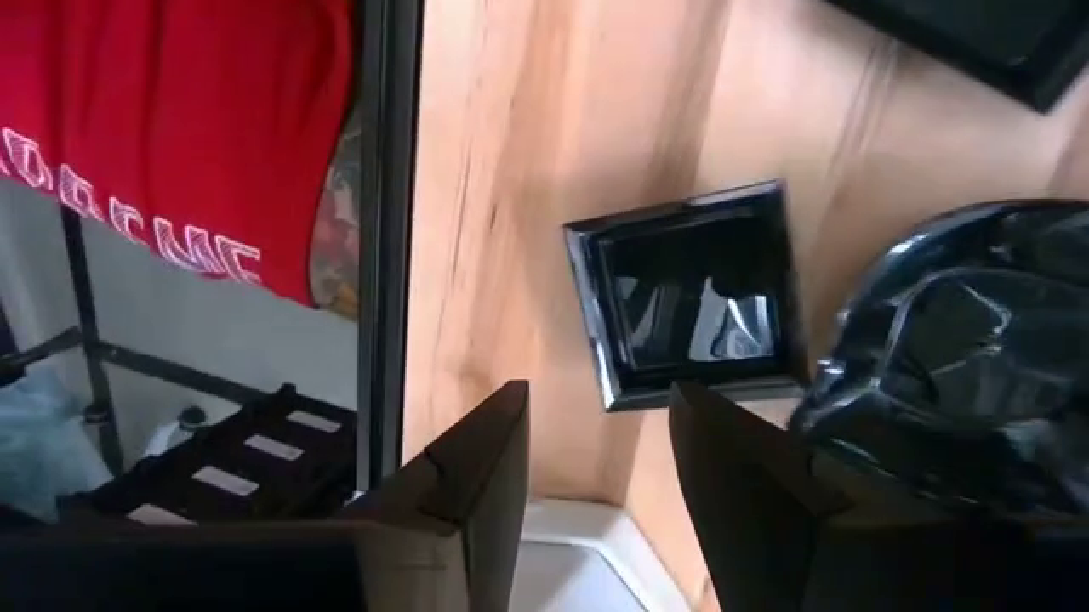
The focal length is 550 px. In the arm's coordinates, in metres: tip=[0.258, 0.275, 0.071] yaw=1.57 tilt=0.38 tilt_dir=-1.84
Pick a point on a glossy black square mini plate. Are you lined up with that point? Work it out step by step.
Glossy black square mini plate: at (683, 264)
Going straight down, the gripper lands at: (670, 312)
Gap right in the picture ≈ 0.003 m
Gap up in the picture ≈ 0.015 m
Picture right, in the arm's axes = (cos(yaw), sin(yaw)) = (cos(1.57), sin(1.57)) = (0.001, 1.000)
Picture up, in the arm's axes = (-sin(yaw), cos(yaw)) = (-1.000, 0.001)
Move = gap right × picture right + gap up × picture up = 0.003 × (0.001, 1.000) + 0.015 × (-1.000, 0.001) = (-0.015, 0.003) m
New position = tip + move = (0.258, 0.275) + (-0.015, 0.003) = (0.243, 0.278) m
Length of the move = √((-0.015)² + 0.003²) = 0.015 m
Lined up (within 0.02 m)? 0.015 < 0.02, so yes
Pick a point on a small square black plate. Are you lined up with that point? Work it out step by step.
Small square black plate: at (1014, 41)
Going straight down, the gripper lands at: (670, 312)
Gap right in the picture ≈ 0.076 m
Gap up in the picture ≈ 0.073 m
Picture right, in the arm's axes = (cos(yaw), sin(yaw)) = (cos(1.57), sin(1.57)) = (0.001, 1.000)
Picture up, in the arm's axes = (-sin(yaw), cos(yaw)) = (-1.000, 0.001)
Move = gap right × picture right + gap up × picture up = 0.076 × (0.001, 1.000) + 0.073 × (-1.000, 0.001) = (-0.073, 0.076) m
New position = tip + move = (0.258, 0.275) + (-0.073, 0.076) = (0.185, 0.351) m
Length of the move = √((-0.073)² + 0.076²) = 0.105 m
Lined up (within 0.02 m)? 0.105 ≥ 0.02, so no
